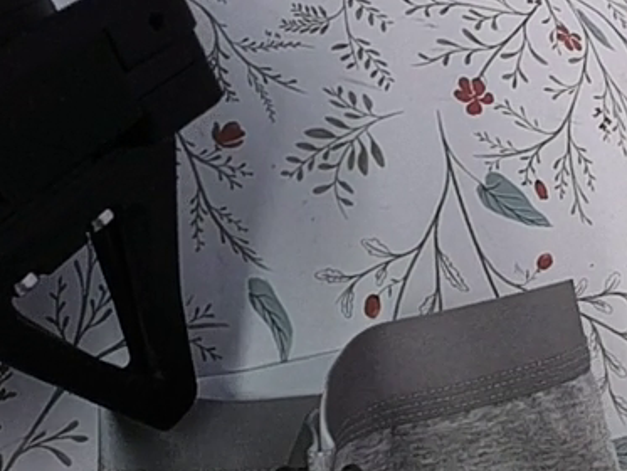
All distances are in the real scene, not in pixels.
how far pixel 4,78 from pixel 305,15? 17.6 centimeters
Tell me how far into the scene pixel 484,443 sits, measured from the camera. 17.7 centimeters
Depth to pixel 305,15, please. 23.2 centimeters
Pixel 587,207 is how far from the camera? 22.0 centimeters
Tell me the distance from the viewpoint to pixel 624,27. 26.9 centimeters
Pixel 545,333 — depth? 19.3 centimeters
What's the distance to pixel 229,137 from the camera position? 20.5 centimeters
